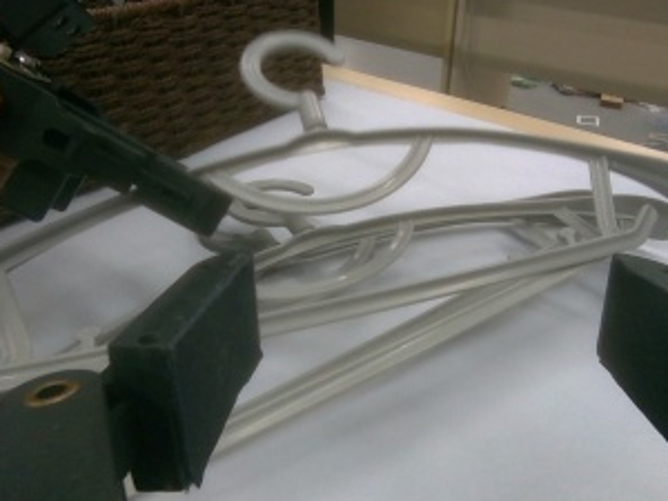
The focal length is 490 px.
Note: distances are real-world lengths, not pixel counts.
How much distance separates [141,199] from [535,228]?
24.1 cm

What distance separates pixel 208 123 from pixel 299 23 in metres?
0.140

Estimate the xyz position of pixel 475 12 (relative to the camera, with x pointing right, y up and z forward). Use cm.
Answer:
(49.8, 83.9, 164.6)

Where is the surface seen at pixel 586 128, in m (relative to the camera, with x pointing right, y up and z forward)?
(1.149, 0.557, 2.082)

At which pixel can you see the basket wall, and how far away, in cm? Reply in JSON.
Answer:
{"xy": [203, 54], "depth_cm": 41.0}

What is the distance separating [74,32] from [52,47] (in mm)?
14

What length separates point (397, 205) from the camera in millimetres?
357

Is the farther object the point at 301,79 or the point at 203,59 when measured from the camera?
the point at 301,79

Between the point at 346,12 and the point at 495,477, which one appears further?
the point at 346,12

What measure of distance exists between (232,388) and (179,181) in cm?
15.9

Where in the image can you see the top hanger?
[493, 154]

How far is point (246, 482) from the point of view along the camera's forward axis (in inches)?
7.88

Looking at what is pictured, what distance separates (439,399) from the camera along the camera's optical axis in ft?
0.736

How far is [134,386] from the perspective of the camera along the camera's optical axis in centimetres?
7.0

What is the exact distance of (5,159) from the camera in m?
0.218

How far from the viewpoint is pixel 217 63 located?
0.422 meters

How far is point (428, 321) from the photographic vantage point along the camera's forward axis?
9.67 inches

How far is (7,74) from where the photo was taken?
192 millimetres

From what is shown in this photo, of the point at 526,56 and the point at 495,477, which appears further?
the point at 526,56
